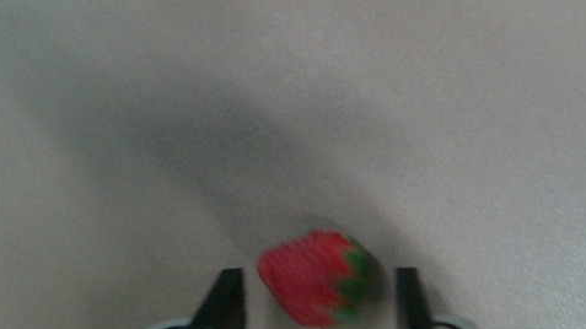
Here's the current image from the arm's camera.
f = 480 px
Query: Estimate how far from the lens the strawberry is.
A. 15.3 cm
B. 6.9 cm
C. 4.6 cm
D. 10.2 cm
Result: A. 15.3 cm
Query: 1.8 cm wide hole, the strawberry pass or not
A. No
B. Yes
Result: A. No
